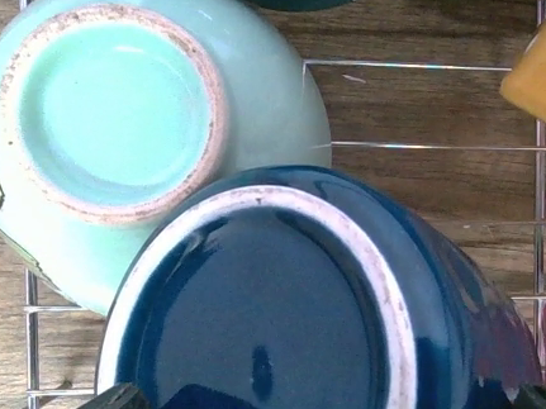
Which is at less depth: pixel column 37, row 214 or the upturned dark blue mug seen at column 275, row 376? The upturned dark blue mug seen at column 275, row 376.
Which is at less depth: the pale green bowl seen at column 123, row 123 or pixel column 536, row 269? The pale green bowl seen at column 123, row 123.
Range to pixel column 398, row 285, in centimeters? 7.9 centimeters.
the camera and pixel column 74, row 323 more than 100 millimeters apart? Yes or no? Yes.
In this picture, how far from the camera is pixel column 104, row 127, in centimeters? 12.3 centimeters.
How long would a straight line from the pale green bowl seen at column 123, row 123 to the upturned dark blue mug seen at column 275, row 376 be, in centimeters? 7.1 centimeters.
